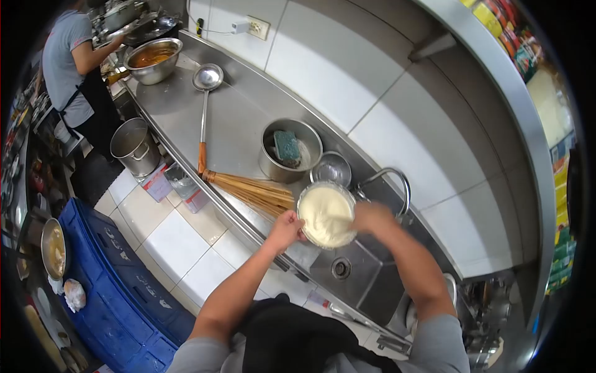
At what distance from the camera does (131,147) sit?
68.8 centimetres

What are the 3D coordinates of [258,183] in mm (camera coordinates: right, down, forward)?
(-99, -23, 569)

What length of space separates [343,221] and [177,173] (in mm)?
930

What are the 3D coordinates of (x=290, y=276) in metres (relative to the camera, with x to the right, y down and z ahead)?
(-0.004, 0.652, 1.367)

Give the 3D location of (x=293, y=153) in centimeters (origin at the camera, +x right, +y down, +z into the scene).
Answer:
(0.7, -12.7, 63.2)

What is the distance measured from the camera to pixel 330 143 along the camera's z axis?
2.143 feet

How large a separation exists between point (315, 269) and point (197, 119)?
84.5 cm

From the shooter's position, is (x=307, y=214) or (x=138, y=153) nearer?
(x=307, y=214)

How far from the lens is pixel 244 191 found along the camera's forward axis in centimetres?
55.8

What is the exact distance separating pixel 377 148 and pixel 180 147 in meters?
0.678

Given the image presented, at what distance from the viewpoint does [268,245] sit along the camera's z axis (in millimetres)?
446

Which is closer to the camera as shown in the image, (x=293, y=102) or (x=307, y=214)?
(x=307, y=214)

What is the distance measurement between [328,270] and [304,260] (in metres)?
0.347

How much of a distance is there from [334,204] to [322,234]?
4.61 inches

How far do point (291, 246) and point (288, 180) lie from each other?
0.216 m

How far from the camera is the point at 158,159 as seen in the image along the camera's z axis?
0.936 m

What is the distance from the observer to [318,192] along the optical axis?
60.1 cm

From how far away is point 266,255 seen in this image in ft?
1.397

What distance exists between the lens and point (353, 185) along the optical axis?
0.686 metres

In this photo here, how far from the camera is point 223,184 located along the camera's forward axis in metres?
0.557
